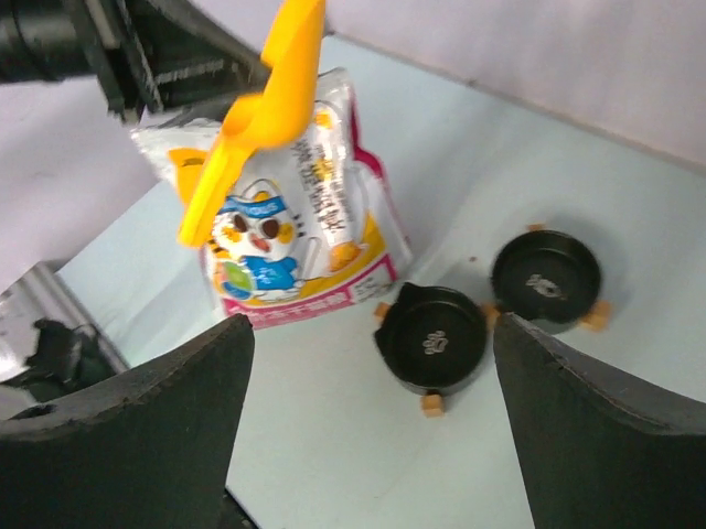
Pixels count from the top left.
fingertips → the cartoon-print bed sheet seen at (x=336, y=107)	not found
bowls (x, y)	(x=434, y=339)
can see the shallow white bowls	false
